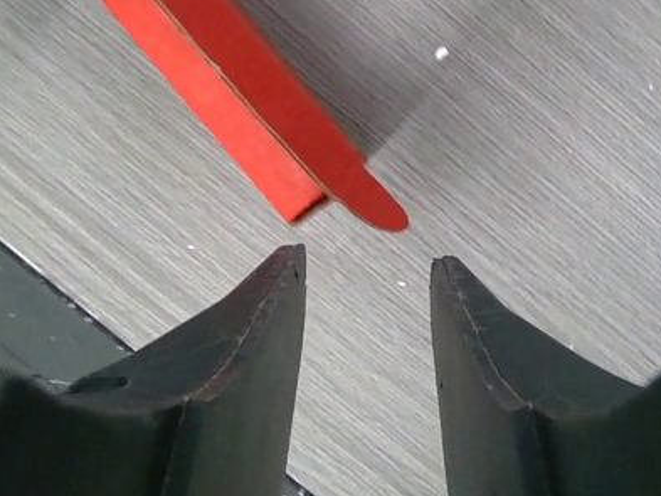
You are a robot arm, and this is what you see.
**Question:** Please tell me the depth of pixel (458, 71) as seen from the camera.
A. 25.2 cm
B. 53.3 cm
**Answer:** A. 25.2 cm

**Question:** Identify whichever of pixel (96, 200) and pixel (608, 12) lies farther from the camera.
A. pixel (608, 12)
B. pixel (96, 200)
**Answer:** B. pixel (96, 200)

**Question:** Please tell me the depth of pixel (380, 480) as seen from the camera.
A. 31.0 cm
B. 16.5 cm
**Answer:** A. 31.0 cm

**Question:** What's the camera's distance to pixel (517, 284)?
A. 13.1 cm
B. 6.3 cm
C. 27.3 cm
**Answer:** C. 27.3 cm

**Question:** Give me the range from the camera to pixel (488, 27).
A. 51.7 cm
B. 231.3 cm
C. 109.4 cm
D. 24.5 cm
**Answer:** D. 24.5 cm

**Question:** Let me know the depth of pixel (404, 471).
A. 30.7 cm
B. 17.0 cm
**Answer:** A. 30.7 cm

